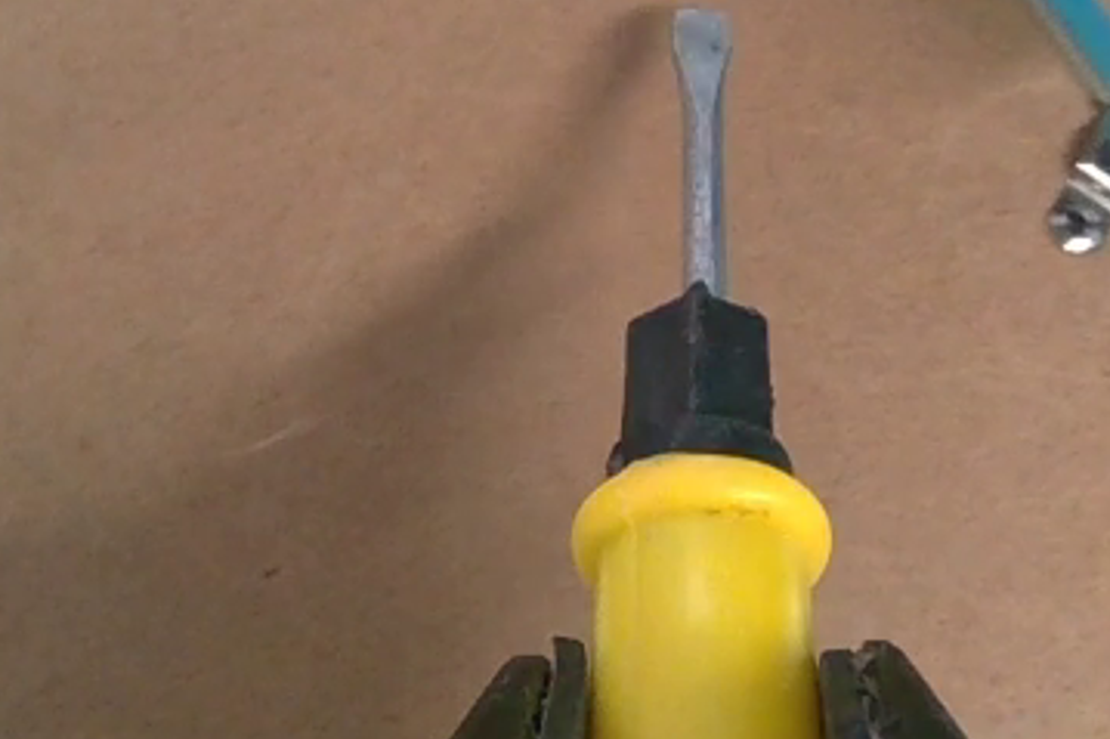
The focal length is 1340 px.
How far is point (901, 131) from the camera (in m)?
0.165
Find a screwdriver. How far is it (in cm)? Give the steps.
Location: (703, 539)
Opposite edges: (588, 499), (814, 497)
Size in the image = sqrt((814 - 588)^2 + (499 - 497)^2) = 226 px
True size ≈ 1.6 cm
Depth = focal length * true size / size in the image = 1340 * 1.6 / 226 = 9.5 cm
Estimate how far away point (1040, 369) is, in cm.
16.0
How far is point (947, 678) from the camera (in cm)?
14.7
